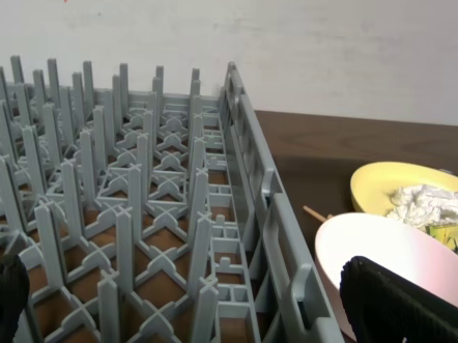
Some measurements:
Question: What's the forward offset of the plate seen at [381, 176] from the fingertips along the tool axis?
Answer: Close to 299 mm.

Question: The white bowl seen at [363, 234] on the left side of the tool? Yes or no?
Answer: No

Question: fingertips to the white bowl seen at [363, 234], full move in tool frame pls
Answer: It's 163 mm to the right, 121 mm down and 167 mm forward in the gripper's frame.

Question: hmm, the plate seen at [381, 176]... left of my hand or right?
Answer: Right for the plate seen at [381, 176].

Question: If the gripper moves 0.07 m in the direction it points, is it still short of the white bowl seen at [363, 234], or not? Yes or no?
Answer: Yes

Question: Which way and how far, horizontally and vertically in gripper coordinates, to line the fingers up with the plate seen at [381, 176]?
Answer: To line the gripper up with the plate seen at [381, 176] in its own frame, it should move 254 mm to the right and 136 mm down.

